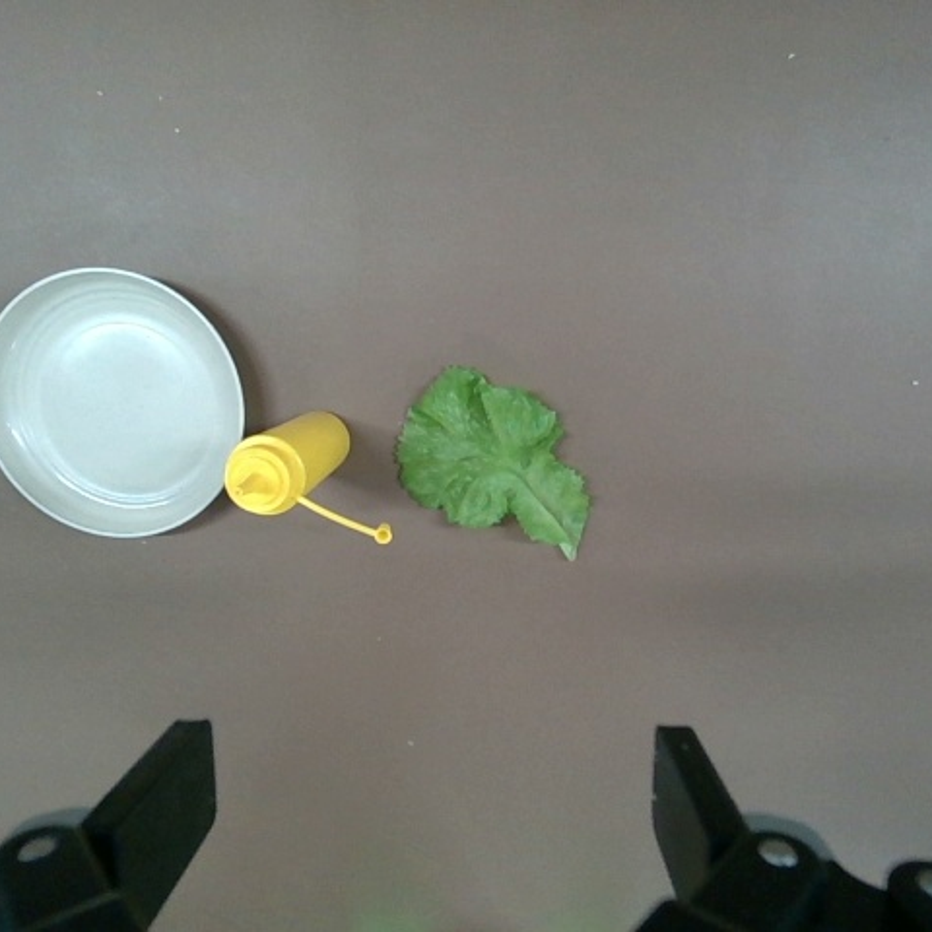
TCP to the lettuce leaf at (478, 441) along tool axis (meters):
0.404
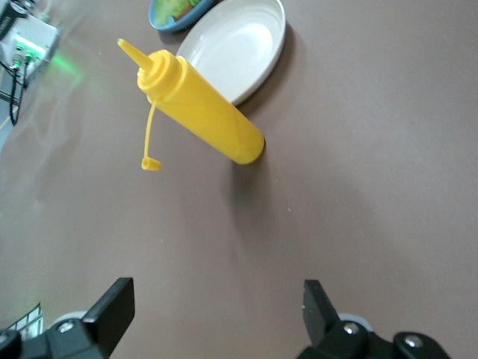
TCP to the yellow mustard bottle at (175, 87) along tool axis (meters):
0.080
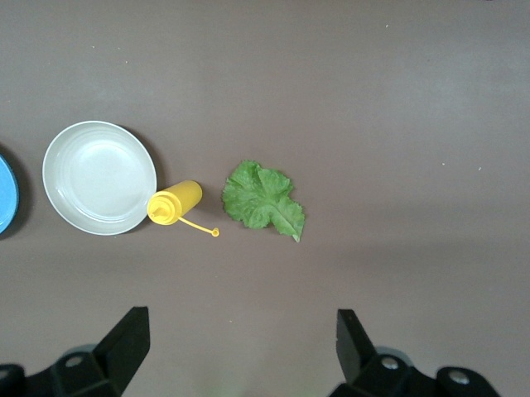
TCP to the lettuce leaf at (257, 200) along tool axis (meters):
0.403
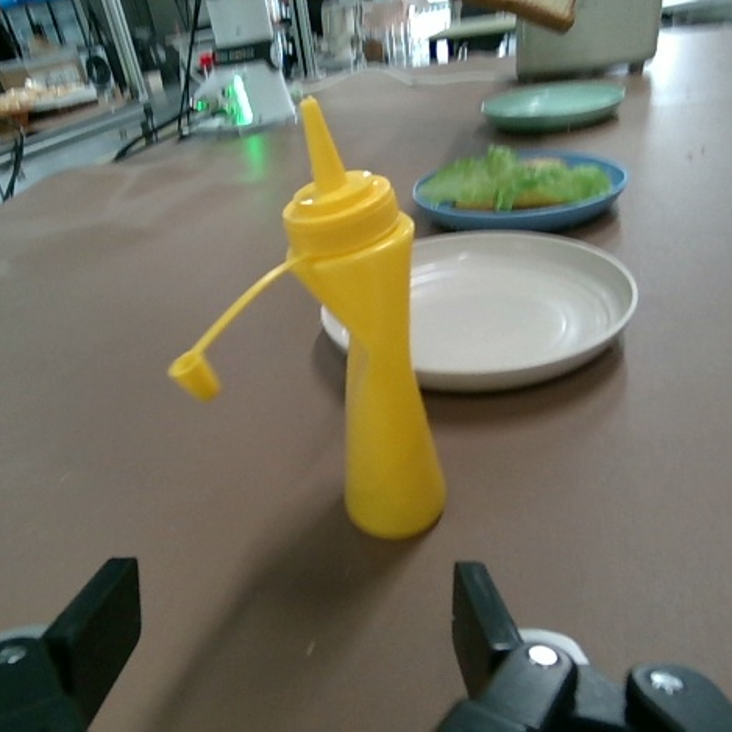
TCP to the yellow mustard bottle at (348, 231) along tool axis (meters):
0.050
